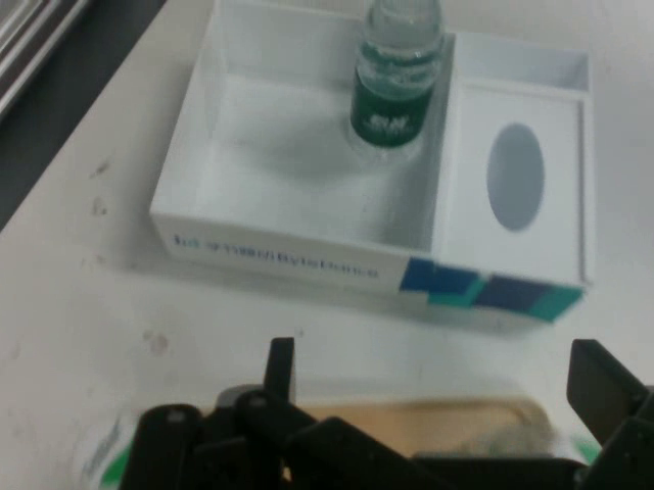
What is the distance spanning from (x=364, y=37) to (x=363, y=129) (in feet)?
0.251

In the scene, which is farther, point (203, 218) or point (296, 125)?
point (296, 125)

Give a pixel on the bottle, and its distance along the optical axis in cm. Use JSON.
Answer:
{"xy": [396, 78], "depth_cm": 43.4}

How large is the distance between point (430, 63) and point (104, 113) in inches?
10.77

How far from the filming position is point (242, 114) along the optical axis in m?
0.528

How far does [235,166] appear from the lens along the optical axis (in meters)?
0.504

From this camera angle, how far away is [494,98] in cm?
48.1

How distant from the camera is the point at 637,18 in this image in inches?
23.00

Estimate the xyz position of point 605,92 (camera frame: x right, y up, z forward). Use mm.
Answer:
(243, 133, 547)

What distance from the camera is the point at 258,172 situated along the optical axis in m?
0.502

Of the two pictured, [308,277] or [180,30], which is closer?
[308,277]

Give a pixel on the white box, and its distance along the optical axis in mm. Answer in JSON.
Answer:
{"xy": [296, 219], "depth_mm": 485}

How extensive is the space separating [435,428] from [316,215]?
0.181m

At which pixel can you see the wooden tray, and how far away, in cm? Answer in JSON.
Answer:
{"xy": [429, 421], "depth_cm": 42.3}

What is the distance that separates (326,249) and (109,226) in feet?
0.578

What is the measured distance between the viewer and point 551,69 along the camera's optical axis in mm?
521

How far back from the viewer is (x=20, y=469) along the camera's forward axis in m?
0.403

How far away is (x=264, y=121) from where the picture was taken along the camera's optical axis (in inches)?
20.68

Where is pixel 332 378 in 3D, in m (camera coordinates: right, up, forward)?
(0.003, -0.094, 0.433)
